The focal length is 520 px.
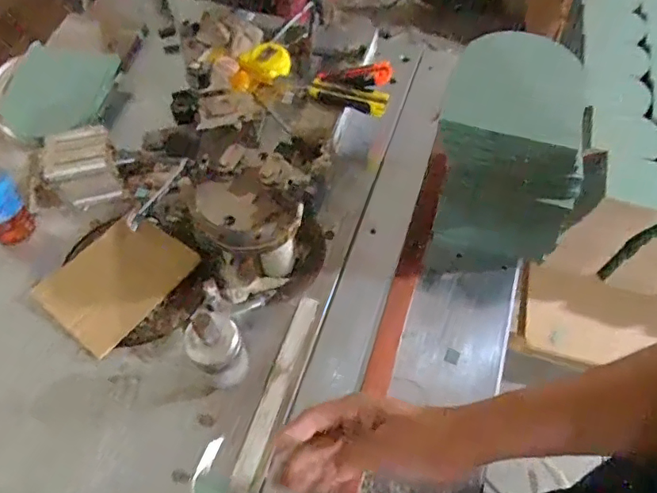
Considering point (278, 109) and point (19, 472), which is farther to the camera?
point (278, 109)

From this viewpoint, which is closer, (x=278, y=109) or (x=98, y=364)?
(x=98, y=364)

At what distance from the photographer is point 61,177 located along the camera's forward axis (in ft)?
2.160

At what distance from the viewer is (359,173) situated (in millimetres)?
723

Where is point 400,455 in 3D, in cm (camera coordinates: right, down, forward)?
(5.5, 16.0, 40.0)

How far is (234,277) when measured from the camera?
0.676 meters

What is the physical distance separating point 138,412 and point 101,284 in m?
0.165

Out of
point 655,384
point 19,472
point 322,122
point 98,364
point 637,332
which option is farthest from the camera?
point 637,332

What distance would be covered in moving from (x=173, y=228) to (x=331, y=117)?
27.3 cm

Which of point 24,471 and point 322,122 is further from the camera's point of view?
point 322,122

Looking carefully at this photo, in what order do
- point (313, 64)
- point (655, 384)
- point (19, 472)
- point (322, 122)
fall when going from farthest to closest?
point (313, 64) → point (322, 122) → point (19, 472) → point (655, 384)

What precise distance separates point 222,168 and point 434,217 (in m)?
0.273

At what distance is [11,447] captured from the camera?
0.567 metres

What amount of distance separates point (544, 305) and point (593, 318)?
13.4 cm

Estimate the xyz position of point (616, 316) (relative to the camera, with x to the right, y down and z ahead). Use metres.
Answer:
(0.758, 0.184, 1.364)

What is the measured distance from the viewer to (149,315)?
2.107 ft

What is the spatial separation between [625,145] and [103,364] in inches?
48.00

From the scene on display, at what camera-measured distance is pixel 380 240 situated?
0.717 m

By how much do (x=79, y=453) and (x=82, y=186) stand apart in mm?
337

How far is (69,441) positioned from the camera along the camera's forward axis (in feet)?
1.879

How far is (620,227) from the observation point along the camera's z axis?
1248 mm

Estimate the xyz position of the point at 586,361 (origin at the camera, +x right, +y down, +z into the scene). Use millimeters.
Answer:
(660, 295, 1330)

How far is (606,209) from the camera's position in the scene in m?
1.218
